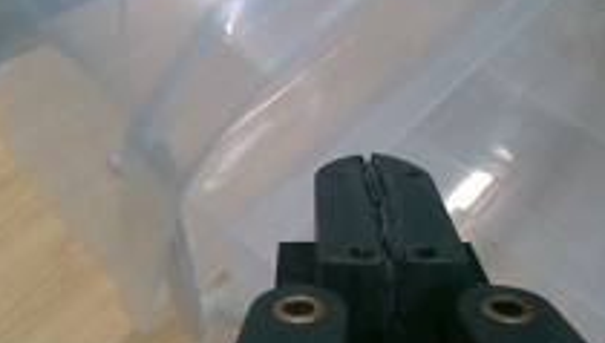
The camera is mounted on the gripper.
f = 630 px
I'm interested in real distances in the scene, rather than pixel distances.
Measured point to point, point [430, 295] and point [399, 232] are 1.1 cm apart.
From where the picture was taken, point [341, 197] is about 10.0 cm away.
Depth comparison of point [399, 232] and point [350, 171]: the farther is point [350, 171].
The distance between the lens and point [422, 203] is 9.5 cm.
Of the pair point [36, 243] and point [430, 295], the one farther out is point [36, 243].
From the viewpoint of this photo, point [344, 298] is 8.1 cm away.
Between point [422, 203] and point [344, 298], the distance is 2.2 cm.
